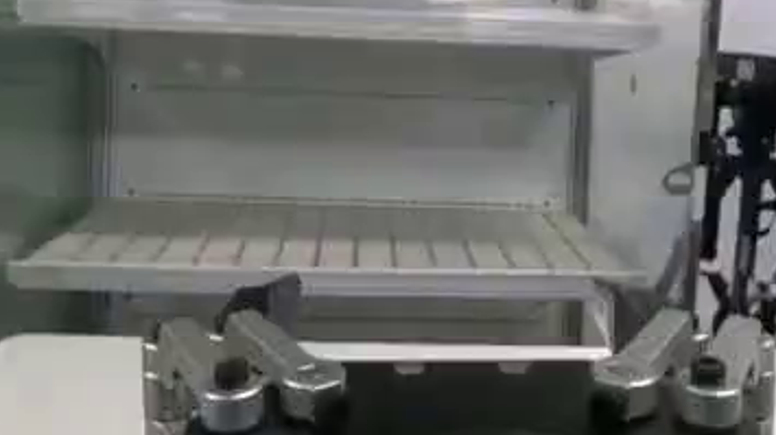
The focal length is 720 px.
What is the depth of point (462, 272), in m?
1.038
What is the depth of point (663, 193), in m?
1.034
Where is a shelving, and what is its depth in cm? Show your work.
Location: (147, 248)
Endpoints: (47, 244), (613, 255)
Apparent span = √((613 − 47)² + (255 − 244)²) = 566 px
True span ≈ 87.3 cm
Distance = focal length × true span / apparent span = 720 × 87.3 / 566 = 111.1 cm
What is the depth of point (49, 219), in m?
1.164
